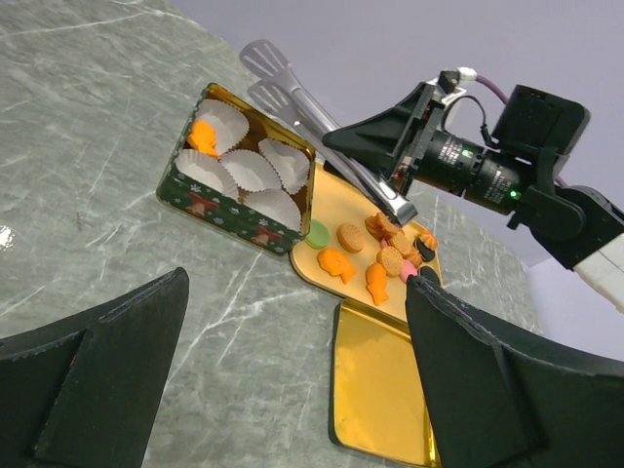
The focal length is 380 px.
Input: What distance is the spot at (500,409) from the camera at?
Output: 2.9 inches.
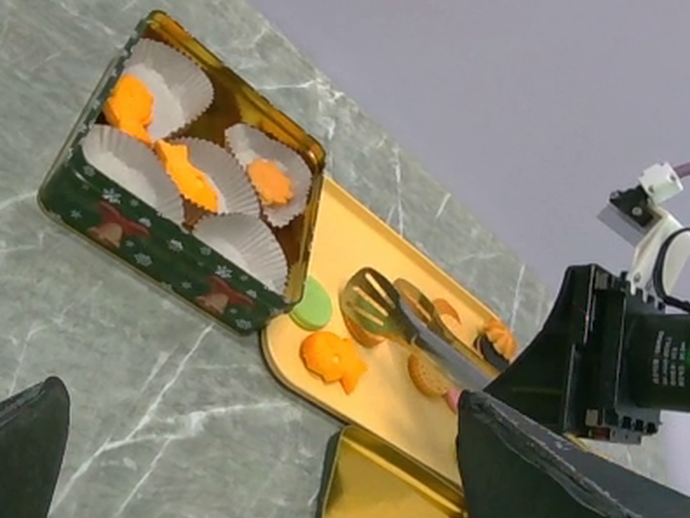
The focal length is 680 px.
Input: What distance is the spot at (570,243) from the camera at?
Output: 34.3 inches.
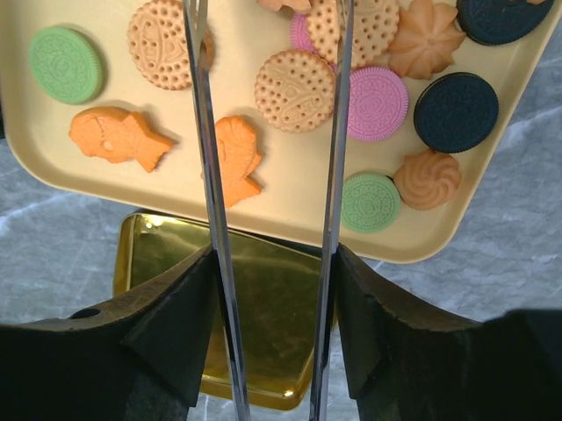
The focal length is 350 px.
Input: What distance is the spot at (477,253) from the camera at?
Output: 10.0 inches.
